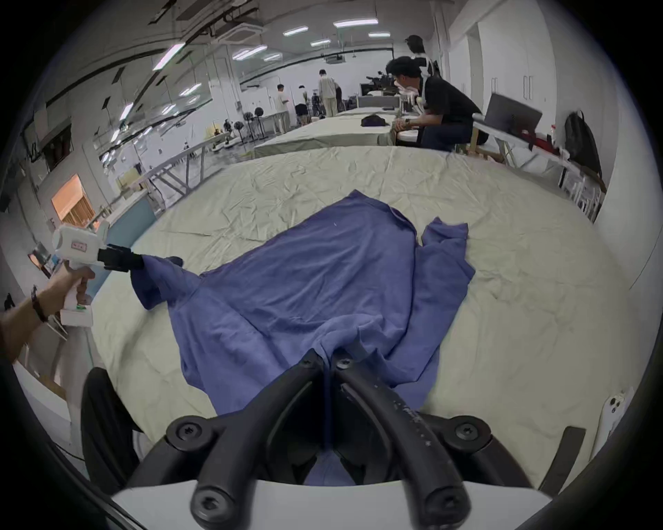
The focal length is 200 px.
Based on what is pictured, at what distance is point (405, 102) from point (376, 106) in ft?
2.827

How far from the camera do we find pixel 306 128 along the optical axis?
1.758m

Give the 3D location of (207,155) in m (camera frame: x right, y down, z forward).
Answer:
(-4.955, -4.387, 5.944)

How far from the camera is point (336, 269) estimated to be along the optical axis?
1.037ft

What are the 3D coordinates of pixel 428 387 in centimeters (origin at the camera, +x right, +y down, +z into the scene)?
(10.6, 13.5, 17.2)

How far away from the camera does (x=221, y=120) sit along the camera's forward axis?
525.1cm

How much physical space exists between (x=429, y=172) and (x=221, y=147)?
796.2 centimetres

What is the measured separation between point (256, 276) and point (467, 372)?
0.351 meters

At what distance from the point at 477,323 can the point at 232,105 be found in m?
8.409

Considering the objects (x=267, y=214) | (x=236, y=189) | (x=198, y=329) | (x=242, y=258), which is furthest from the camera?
(x=236, y=189)

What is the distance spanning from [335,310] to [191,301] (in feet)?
0.890

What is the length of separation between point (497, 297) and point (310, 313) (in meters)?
0.287

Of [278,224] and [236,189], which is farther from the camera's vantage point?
[236,189]

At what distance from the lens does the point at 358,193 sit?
18.01 inches

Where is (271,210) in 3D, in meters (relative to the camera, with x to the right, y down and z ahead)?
(-0.160, -0.143, 0.486)

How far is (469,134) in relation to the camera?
0.932 metres

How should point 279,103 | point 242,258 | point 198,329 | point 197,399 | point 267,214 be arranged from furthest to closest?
1. point 279,103
2. point 267,214
3. point 242,258
4. point 198,329
5. point 197,399

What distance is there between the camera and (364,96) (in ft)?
12.650

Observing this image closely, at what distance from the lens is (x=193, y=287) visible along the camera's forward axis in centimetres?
32.4

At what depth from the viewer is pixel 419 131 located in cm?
116.0

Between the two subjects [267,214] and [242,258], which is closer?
[242,258]

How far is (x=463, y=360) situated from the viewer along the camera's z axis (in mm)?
186

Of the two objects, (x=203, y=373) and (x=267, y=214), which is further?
(x=267, y=214)
